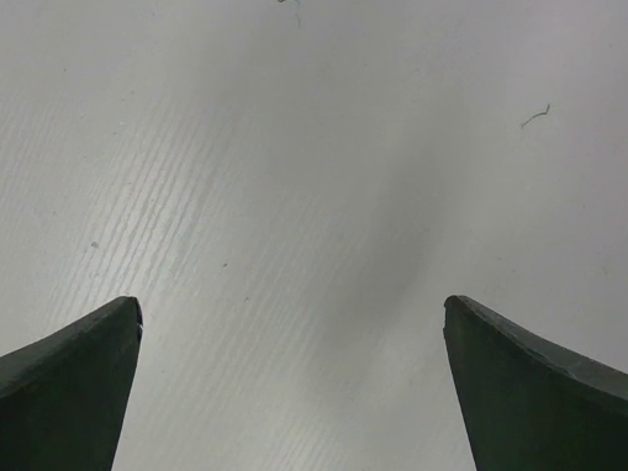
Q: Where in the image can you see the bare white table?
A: 294,96
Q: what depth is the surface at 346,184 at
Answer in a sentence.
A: Seen from the camera, the surface at 346,184 lies at a depth of 26.9 centimeters.
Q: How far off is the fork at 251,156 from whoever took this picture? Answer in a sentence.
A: I'd need a view that shows the fork, and this one doesn't.
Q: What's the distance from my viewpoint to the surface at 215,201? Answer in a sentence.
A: The depth of the surface at 215,201 is 27.1 centimeters.
